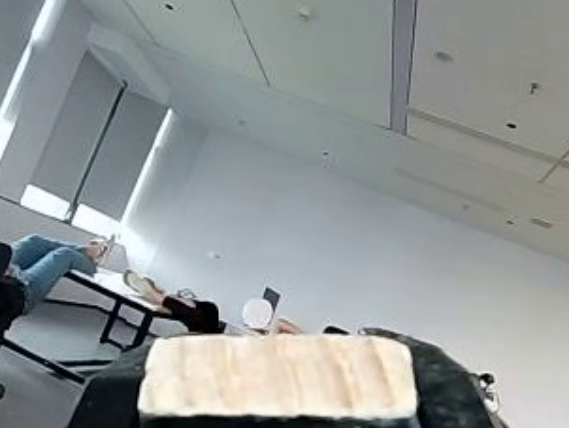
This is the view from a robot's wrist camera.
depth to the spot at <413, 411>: 6 centimetres
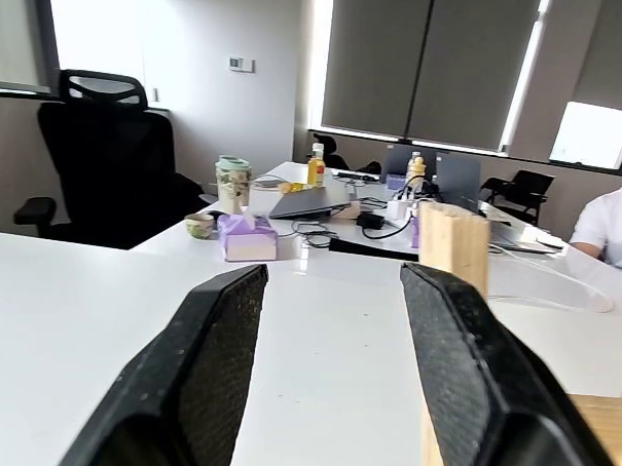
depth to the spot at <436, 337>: 7 centimetres
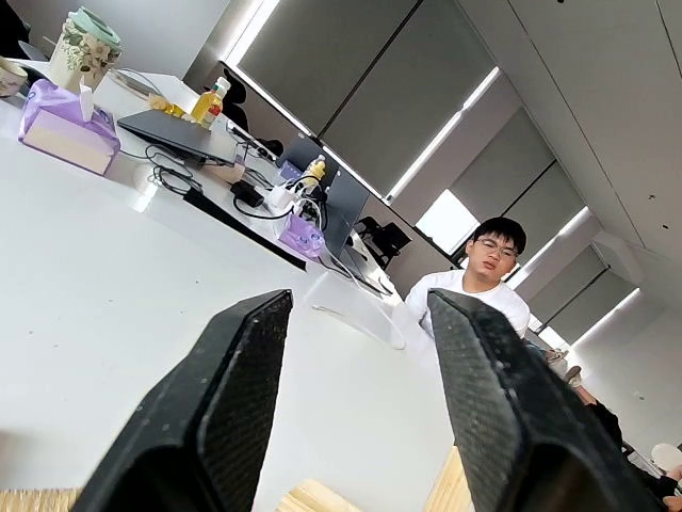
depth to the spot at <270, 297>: 9 centimetres
